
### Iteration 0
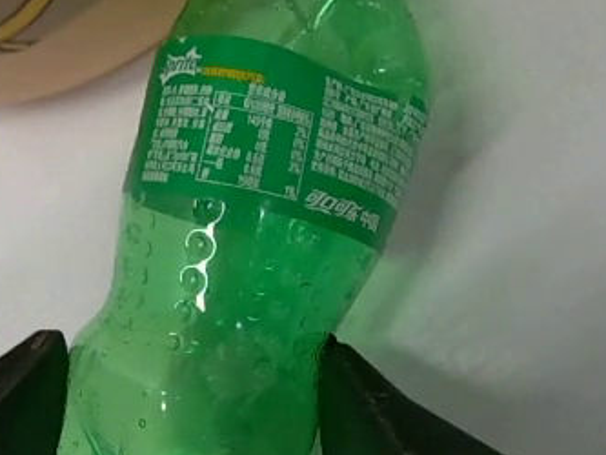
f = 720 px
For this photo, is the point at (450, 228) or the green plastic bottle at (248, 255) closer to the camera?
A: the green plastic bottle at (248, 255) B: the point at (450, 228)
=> A: the green plastic bottle at (248, 255)
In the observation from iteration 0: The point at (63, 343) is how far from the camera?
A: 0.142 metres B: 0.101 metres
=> A: 0.142 metres
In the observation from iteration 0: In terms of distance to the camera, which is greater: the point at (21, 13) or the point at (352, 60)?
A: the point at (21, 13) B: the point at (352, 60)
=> A: the point at (21, 13)

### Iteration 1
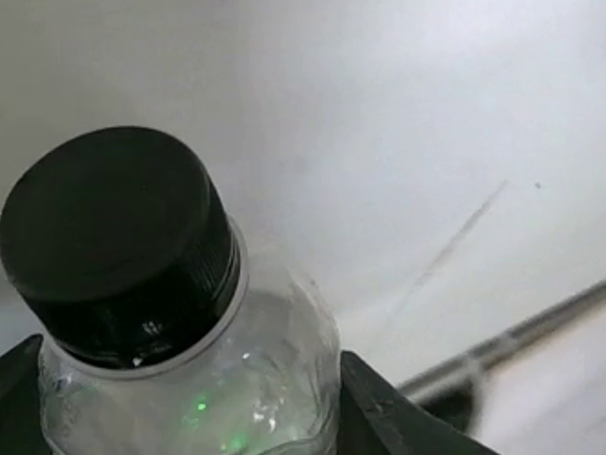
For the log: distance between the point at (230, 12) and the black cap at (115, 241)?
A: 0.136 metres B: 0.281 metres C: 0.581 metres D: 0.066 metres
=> D: 0.066 metres
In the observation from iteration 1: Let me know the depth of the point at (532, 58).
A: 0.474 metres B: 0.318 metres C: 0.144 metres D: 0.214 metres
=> D: 0.214 metres
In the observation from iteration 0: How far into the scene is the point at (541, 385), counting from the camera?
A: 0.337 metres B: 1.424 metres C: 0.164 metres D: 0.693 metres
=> C: 0.164 metres
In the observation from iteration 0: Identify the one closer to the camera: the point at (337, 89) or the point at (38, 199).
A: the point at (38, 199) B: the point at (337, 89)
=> B: the point at (337, 89)
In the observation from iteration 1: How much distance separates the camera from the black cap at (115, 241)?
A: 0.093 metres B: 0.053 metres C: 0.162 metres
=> A: 0.093 metres
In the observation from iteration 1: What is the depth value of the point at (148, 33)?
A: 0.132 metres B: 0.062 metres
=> A: 0.132 metres
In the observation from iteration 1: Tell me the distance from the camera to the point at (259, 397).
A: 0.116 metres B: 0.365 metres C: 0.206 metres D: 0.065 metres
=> A: 0.116 metres
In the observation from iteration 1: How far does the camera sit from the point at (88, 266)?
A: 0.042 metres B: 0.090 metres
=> B: 0.090 metres
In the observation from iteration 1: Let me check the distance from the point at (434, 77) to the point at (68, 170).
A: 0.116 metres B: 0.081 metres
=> A: 0.116 metres
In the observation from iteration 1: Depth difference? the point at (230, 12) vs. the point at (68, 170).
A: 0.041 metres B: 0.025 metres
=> A: 0.041 metres
